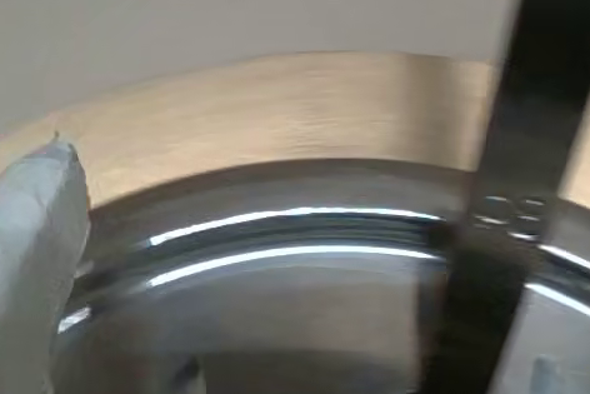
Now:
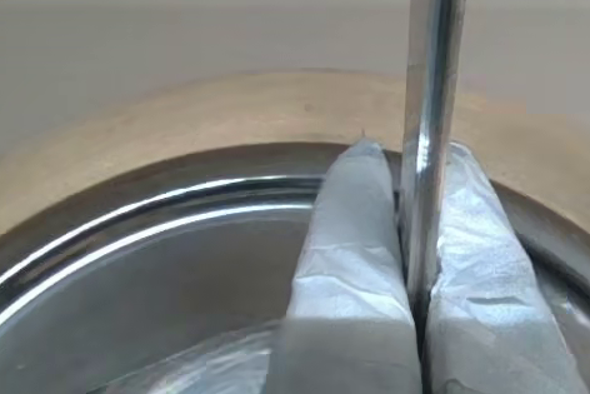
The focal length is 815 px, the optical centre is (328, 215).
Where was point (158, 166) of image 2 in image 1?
[124, 197]
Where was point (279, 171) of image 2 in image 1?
[293, 199]
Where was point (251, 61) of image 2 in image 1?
[238, 36]
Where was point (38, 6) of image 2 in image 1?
out of view
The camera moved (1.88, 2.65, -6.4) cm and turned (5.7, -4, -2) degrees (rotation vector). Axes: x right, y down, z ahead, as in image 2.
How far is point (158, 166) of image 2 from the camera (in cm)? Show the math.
Match in image 1: (124, 197)
Lens distortion: small
Without the rotation = (124, 197) rotated by (-5.7, 4, 2) degrees = (182, 272)
Parallax in y = 272 − 166 = 106 px
Pixels from centre = 272 − 215 = 57 px
Depth = (focal length × move down − pixels from centre × move ahead) ÷ parallax = (815 × 2.65 − 57 × (-6.4)) ÷ 106 = (2159.75 − (-364.8)) ÷ 106 = 2524.55 ÷ 106 = 23.8 cm
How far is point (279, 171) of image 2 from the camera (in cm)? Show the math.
Match in image 1: (293, 199)
Lens distortion: small
Without the rotation = (293, 199) rotated by (-5.7, 4, 2) degrees = (349, 280)
Parallax in y = 280 − 171 = 109 px
Pixels from centre = 280 − 215 = 65 px
Depth = (focal length × move down − pixels from centre × move ahead) ÷ parallax = (815 × 2.65 − 65 × (-6.4)) ÷ 109 = (2159.75 − (-416)) ÷ 109 = 2575.75 ÷ 109 = 23.6 cm
